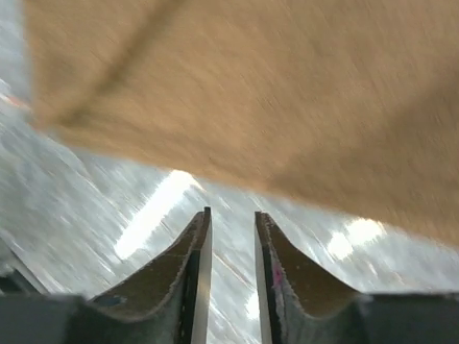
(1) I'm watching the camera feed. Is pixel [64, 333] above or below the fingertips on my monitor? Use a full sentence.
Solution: In the photo, pixel [64, 333] is below the fingertips.
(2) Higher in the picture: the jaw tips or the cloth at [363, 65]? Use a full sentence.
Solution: The cloth at [363, 65] is higher in the picture.
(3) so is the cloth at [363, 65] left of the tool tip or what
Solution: No
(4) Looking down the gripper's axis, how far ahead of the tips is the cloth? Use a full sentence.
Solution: The along-axis distance from the fingertips to the cloth works out to 4.1cm.
